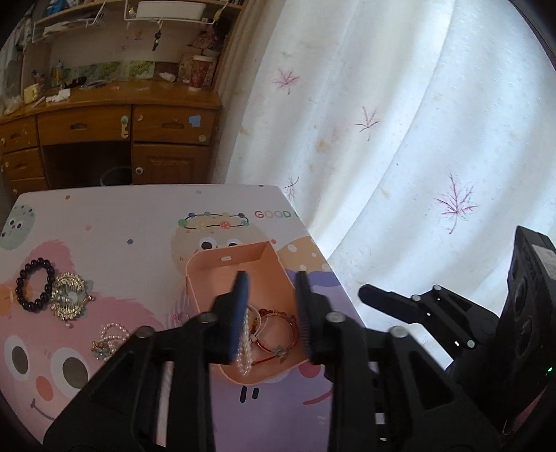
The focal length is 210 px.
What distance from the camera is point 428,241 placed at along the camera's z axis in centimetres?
21.9

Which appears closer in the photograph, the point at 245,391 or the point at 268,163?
the point at 245,391

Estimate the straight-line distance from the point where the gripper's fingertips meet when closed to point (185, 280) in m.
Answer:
0.204

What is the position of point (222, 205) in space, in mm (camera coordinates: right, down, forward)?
(-102, -26, 425)

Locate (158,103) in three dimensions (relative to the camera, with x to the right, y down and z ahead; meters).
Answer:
(-0.421, -0.424, 0.629)

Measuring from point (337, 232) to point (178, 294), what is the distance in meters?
0.307

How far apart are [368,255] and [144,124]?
2.770 feet

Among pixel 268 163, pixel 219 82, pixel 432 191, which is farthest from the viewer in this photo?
pixel 219 82

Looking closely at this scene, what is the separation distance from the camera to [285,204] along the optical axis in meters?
0.500

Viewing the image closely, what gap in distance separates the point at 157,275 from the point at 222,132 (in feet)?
2.108

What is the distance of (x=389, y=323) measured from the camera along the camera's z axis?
27.5 cm

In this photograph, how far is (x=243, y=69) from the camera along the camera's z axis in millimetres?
579

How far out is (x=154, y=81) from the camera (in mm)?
853

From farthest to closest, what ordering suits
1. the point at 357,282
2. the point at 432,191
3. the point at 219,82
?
the point at 219,82 > the point at 357,282 > the point at 432,191

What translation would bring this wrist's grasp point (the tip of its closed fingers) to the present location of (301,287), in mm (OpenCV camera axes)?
(15, 0, -28)

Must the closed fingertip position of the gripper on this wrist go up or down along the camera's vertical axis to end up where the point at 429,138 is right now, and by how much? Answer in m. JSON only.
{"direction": "up", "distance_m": 0.131}

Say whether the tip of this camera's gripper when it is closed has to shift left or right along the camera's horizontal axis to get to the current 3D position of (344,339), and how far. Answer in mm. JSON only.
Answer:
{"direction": "right", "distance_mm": 27}

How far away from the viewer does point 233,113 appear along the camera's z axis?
2.026 ft

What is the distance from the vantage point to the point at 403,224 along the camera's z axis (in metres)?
0.249

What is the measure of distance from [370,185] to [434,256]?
18.7cm

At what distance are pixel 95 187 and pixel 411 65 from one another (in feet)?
2.083

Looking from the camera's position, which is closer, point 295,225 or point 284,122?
point 295,225

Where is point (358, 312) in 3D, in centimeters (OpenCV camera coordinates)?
(15.5, 17.0, 33.7)

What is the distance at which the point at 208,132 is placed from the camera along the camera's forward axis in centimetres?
79.7

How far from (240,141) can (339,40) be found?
1.185 feet

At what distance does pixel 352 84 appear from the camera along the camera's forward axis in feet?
0.947

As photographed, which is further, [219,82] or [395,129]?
[219,82]
